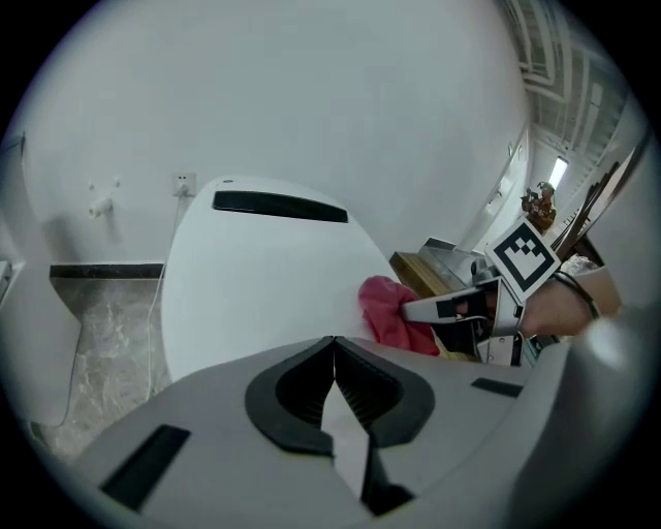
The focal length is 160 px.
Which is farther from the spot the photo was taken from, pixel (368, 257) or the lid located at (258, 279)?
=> Pixel (368, 257).
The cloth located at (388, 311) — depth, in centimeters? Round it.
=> 19 cm.
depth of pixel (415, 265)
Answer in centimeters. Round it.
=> 114 cm.
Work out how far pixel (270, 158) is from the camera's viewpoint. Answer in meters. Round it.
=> 0.45 m.
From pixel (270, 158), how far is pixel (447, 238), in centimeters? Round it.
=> 179 cm.
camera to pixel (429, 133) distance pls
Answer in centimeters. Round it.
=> 57 cm.
